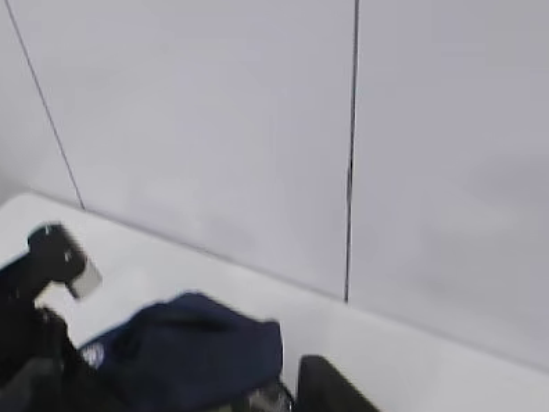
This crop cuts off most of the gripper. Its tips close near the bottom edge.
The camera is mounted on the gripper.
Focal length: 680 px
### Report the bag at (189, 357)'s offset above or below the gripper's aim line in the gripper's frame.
197 mm down

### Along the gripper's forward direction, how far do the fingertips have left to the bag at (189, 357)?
326 mm

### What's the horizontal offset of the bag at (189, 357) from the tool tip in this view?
19 mm right

